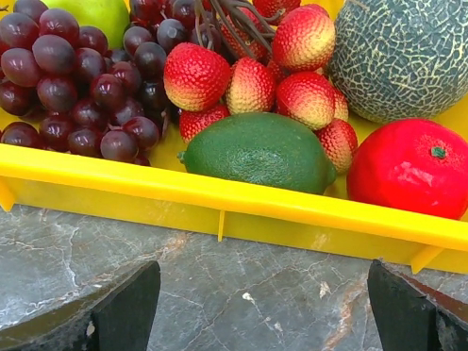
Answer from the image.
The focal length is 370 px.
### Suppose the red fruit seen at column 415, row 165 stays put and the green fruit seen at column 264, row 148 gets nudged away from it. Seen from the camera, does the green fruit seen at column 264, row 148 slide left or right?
Left

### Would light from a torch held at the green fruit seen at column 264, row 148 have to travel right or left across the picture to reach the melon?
Right

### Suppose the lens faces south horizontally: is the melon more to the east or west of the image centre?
West

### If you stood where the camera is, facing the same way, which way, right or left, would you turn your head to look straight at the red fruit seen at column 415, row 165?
Right

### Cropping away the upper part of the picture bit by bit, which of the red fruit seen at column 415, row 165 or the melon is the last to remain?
The red fruit

